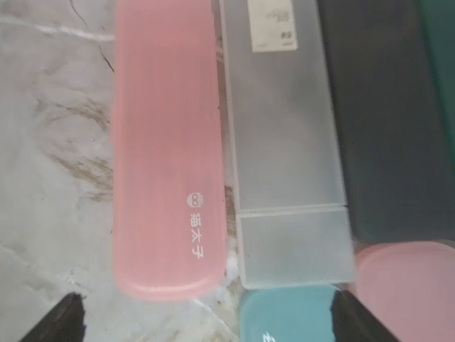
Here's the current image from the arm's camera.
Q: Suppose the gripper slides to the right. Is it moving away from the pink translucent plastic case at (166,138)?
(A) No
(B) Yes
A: (B) Yes
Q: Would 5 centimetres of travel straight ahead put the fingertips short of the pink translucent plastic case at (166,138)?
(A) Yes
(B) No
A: (A) Yes
